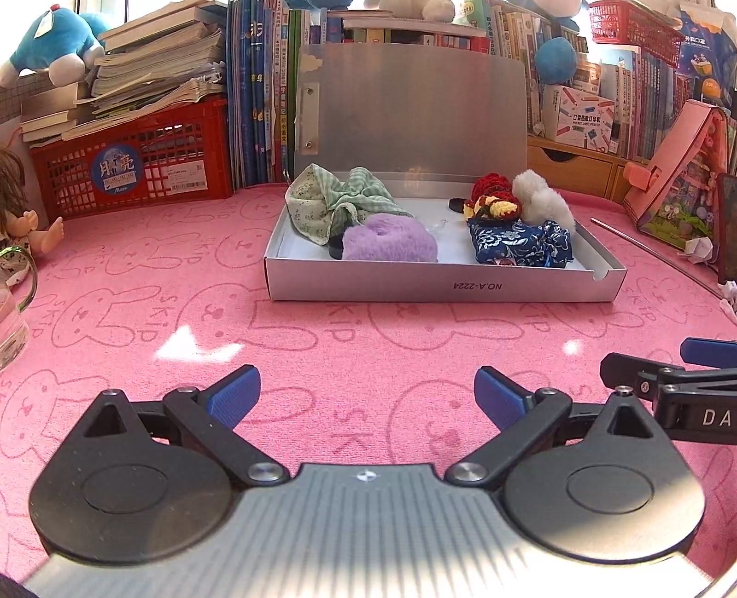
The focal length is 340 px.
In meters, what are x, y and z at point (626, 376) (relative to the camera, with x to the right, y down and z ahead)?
(0.127, 0.043, 0.130)

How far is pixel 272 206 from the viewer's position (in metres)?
0.408

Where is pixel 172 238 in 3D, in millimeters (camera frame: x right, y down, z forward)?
(-216, -55, 334)

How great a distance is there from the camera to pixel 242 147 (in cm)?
42.2

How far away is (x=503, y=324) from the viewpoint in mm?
233

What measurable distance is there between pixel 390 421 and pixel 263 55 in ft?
1.452

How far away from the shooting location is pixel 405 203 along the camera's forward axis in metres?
0.414

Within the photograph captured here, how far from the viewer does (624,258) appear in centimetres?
33.4

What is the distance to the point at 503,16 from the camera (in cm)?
39.1

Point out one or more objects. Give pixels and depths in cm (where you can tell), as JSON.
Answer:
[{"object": "doll", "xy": [19, 216]}, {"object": "red crate", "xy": [134, 170], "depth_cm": 40.3}, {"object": "green checked scrunchie", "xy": [341, 198], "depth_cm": 31.5}, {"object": "silver cardboard box", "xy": [442, 288], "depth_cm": 24.2}, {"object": "white fluffy scrunchie", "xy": [541, 196], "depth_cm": 30.8}, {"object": "blue patterned pouch", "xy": [521, 244], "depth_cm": 26.6}]

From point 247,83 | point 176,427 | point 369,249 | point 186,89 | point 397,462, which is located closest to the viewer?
point 176,427

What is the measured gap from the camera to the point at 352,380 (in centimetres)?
19.1

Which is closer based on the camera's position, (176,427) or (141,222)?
(176,427)

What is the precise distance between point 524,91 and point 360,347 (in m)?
0.429

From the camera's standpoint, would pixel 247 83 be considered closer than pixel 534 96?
Yes

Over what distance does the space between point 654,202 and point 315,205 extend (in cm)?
48.7

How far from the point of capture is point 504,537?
41 millimetres

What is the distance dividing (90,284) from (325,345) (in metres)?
0.253
